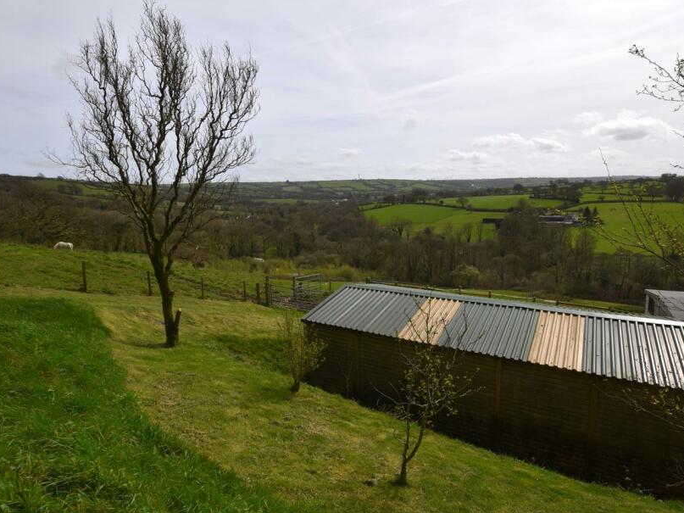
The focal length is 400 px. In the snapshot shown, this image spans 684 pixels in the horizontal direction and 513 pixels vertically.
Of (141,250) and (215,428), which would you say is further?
(141,250)

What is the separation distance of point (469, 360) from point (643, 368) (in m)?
4.48

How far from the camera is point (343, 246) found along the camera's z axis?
7064cm

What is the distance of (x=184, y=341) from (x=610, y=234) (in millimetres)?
14231

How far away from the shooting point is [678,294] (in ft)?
71.3

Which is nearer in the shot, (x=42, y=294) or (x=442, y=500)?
(x=442, y=500)

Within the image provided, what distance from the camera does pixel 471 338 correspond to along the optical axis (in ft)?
40.6

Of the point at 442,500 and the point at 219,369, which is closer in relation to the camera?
the point at 442,500

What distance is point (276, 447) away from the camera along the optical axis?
8.35 metres

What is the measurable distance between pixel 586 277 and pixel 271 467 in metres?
56.4

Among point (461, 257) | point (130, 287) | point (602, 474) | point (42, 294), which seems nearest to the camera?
point (602, 474)

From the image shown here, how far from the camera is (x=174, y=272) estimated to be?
31.6 meters

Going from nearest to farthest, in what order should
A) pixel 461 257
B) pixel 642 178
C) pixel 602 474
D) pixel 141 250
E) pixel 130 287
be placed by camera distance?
pixel 642 178, pixel 602 474, pixel 130 287, pixel 141 250, pixel 461 257

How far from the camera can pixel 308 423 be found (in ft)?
32.4

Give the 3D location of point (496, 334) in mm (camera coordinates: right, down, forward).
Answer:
(4898, 2461, 12385)

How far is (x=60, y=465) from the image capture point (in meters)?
4.36

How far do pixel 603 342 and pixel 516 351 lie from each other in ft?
8.06

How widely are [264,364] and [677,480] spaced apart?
12883 millimetres

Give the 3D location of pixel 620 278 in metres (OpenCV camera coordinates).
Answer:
(36.41, 2.87, 50.20)

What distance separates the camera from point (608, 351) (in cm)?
1090

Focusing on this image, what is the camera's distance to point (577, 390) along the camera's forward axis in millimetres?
10628

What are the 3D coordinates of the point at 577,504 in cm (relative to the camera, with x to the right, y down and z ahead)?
(498, 522, 826)

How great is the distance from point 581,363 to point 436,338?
4.09 meters
